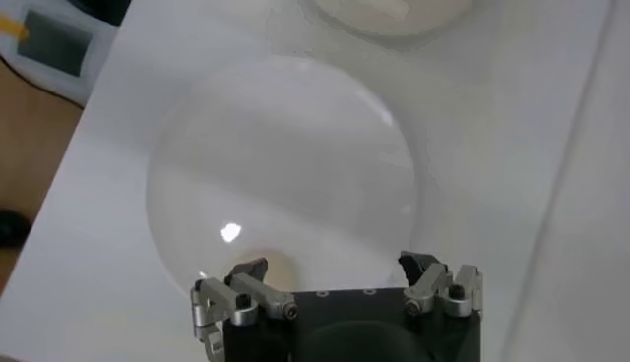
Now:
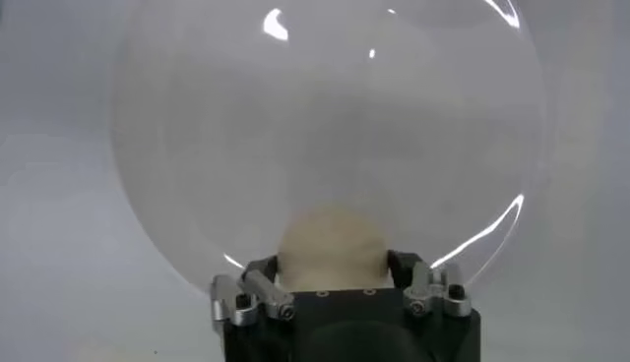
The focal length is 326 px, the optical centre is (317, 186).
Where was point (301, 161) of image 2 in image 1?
[256, 213]
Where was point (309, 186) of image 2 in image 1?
[258, 230]
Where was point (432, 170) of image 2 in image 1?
[339, 236]
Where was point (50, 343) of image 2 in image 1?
[71, 295]
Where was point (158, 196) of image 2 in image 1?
[161, 217]
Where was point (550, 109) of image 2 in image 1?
[428, 211]
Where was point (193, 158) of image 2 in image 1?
[188, 198]
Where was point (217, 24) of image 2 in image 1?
[222, 118]
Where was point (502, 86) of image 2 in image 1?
[395, 191]
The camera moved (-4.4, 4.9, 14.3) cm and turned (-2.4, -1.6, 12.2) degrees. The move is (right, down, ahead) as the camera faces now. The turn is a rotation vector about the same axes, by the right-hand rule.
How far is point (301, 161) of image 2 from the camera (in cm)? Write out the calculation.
In image 1: (256, 213)
Lens distortion: small
Without the rotation = (256, 213) rotated by (2.4, 1.6, -12.2) degrees = (271, 211)
Parallax in y = 211 - 161 = 50 px
Pixels from centre = 211 - 186 = 25 px
Depth = (focal length * move down - pixels from centre * move ahead) / parallax = (326 * 4.9 - 25 * 14.3) / 50 = (1597.4 - 357.5) / 50 = 1239.9 / 50 = 24.8 cm
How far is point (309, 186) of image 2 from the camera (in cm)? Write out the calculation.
In image 1: (258, 230)
Lens distortion: small
Without the rotation = (258, 230) rotated by (2.4, 1.6, -12.2) degrees = (277, 226)
Parallax in y = 226 - 186 = 40 px
Pixels from centre = 226 - 186 = 40 px
Depth = (focal length * move down - pixels from centre * move ahead) / parallax = (326 * 4.9 - 40 * 14.3) / 40 = (1597.4 - 572) / 40 = 1025.4 / 40 = 25.6 cm
